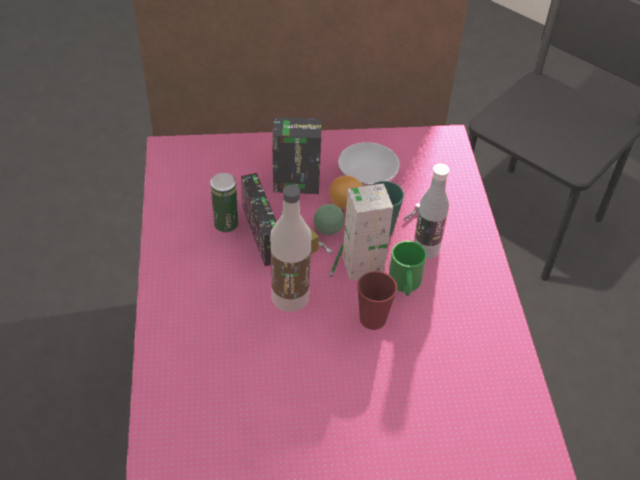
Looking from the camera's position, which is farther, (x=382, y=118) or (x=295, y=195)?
(x=382, y=118)

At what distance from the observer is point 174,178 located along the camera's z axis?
1934mm

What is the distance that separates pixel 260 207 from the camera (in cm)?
174.6

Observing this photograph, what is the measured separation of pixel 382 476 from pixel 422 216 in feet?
1.749

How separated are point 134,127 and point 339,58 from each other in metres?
1.469

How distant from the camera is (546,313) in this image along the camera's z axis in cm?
280.8

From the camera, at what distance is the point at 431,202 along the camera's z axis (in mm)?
1685

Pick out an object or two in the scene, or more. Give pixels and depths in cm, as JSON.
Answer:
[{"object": "bottle", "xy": [433, 213], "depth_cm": 169.4}, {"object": "can", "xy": [224, 202], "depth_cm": 175.3}]

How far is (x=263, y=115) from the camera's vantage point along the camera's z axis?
2.240m

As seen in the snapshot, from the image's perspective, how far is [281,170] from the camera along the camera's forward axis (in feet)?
6.108

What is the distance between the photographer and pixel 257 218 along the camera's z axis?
1726 mm

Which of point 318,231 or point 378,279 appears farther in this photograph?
point 318,231

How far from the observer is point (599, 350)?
8.905 feet

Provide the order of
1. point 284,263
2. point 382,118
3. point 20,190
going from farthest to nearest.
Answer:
point 20,190, point 382,118, point 284,263

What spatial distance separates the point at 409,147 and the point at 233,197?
0.499 metres

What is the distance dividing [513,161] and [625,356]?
0.879m

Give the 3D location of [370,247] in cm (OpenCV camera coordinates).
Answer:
(10.0, 1.5, 168.1)

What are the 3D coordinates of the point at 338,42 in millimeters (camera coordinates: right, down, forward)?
(46, -488, 2091)
